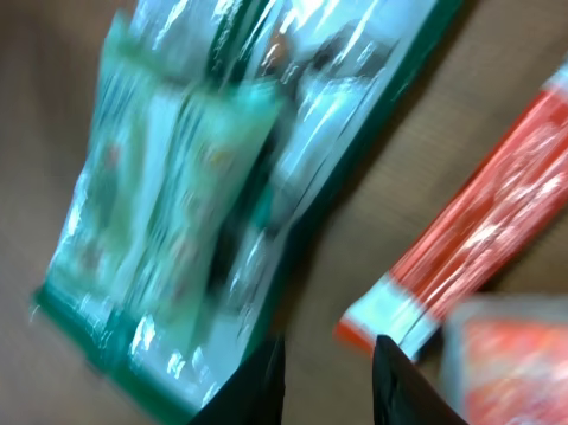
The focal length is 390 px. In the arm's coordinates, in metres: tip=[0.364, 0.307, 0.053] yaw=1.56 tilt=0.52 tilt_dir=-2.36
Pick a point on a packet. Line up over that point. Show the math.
Packet: at (557, 360)
Going straight down, the gripper lands at: (380, 298)
Offset right in the image ≈ 0.054 m
Offset up in the image ≈ -0.004 m
Image right, in the arm's axes = (cos(yaw), sin(yaw)) = (cos(1.56), sin(1.56)) = (0.011, 1.000)
Image up, in the arm's axes = (-sin(yaw), cos(yaw)) = (-1.000, 0.011)
Move = offset right × image right + offset up × image up = 0.054 × (0.011, 1.000) + (-0.004) × (-1.000, 0.011) = (0.005, 0.054) m
New position = tip + move = (0.364, 0.307) + (0.005, 0.054) = (0.369, 0.361) m
Distance to move = √(0.005² + 0.054²) = 0.054 m
Lined up to begin with (within 0.02 m)? 0.054 ≥ 0.02, so no
